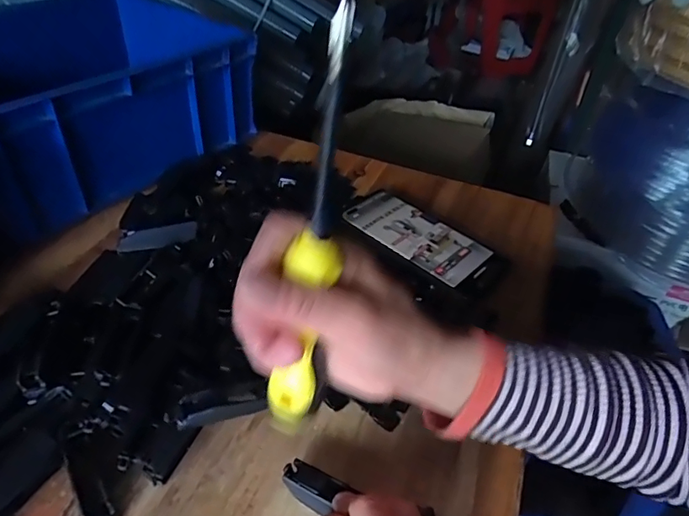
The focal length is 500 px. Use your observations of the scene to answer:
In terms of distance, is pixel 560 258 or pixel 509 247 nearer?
pixel 509 247

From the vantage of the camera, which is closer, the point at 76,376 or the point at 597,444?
the point at 597,444

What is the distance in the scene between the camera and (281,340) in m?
0.227

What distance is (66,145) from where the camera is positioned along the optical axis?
1.483 ft

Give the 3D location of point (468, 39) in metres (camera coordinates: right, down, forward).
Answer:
(0.625, -1.100, 2.517)

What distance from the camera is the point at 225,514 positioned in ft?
0.984

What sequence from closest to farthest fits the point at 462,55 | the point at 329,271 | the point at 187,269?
the point at 329,271, the point at 187,269, the point at 462,55

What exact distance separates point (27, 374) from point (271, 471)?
0.560 feet

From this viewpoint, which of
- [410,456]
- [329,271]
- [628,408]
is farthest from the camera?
[410,456]

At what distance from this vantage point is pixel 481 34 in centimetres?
246.5

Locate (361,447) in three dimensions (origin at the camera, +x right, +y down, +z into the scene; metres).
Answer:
(0.011, 0.126, 0.334)

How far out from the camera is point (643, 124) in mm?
849

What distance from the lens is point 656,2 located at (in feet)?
2.427

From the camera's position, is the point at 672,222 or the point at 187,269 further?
the point at 672,222

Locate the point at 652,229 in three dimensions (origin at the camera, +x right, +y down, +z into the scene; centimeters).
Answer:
(52.7, -4.8, 84.3)

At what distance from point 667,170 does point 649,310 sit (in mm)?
235

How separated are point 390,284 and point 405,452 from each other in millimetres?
149

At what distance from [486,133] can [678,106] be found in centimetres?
35.7

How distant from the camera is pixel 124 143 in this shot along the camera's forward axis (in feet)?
1.755

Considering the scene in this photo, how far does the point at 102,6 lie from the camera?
681mm

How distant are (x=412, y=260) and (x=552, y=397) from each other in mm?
203

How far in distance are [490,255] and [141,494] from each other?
345 mm

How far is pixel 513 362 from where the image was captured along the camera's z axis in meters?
0.271
